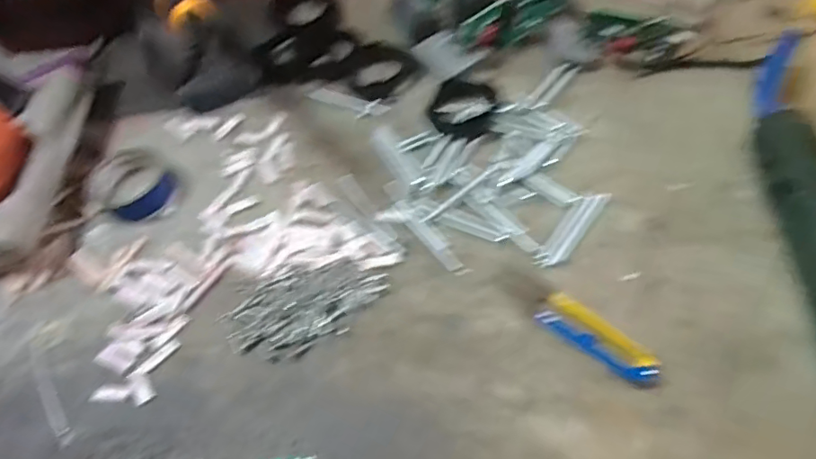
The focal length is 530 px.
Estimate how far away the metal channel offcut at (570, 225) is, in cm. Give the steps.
Edge pixels: (597, 193), (545, 266)
Real span across the line of sight ≈ 5.7 cm
Span in pixels = √((597 - 545)² + (266 - 193)²) = 90 px
Distance from the camera = focal length × real span / span in pixels = 530 × 5.7 / 90 = 33.6 cm
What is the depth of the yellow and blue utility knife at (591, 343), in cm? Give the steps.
Edge pixels: (543, 302), (659, 379)
Real span across the line of sight ≈ 7.7 cm
Span in pixels = √((659 - 543)² + (379 - 302)²) = 139 px
Distance from the camera = focal length × real span / span in pixels = 530 × 7.7 / 139 = 29.4 cm
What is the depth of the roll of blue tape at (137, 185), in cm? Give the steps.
Edge pixels: (84, 187), (179, 187)
Real span across the line of sight ≈ 6.6 cm
Span in pixels = 179 - 84 = 95 px
Distance from the camera = focal length × real span / span in pixels = 530 × 6.6 / 95 = 36.8 cm
